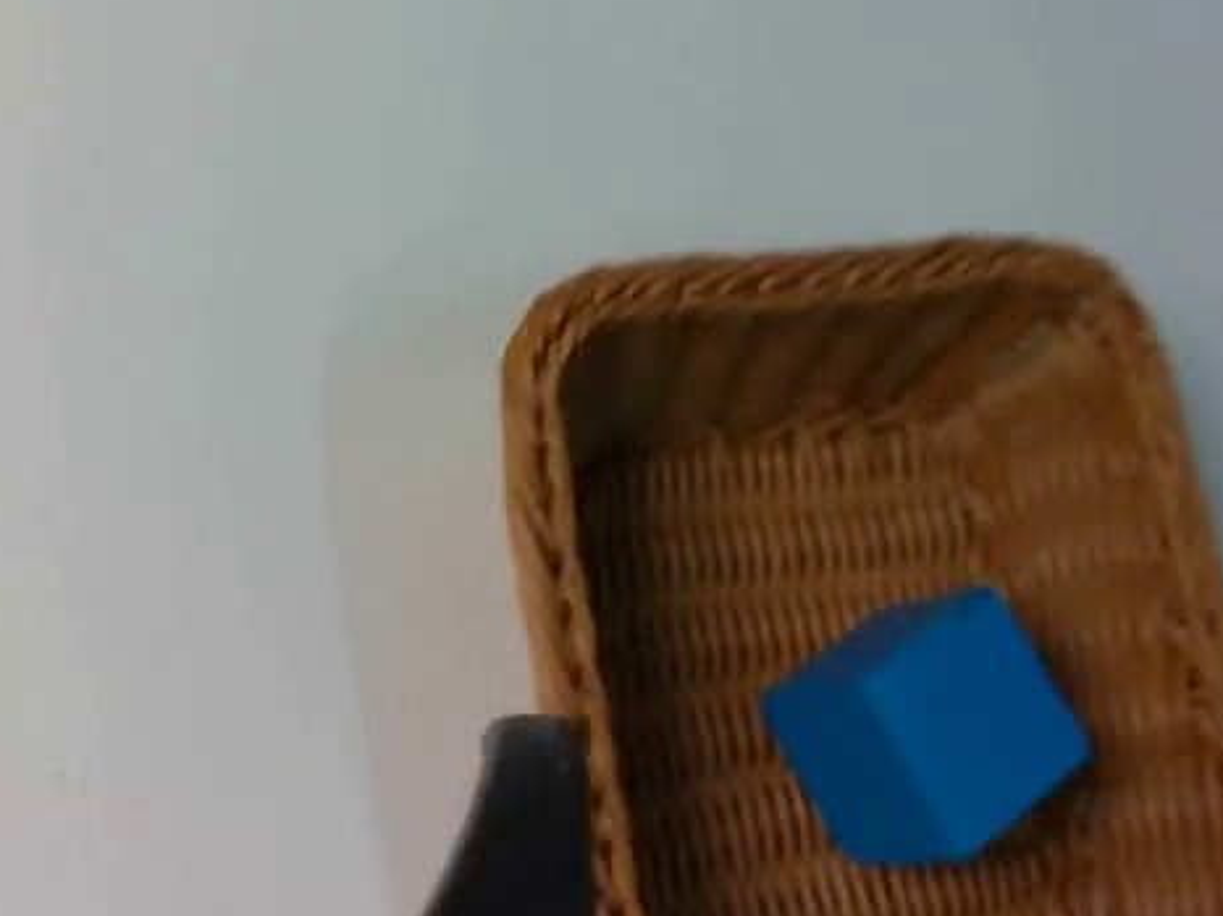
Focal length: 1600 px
I need the width of the blue cube at (922, 725). 7.1 centimeters
depth from camera for the basket at (536, 389) 38.6 centimeters
Quick one: depth of the blue cube at (922, 725)? 39.8 centimeters
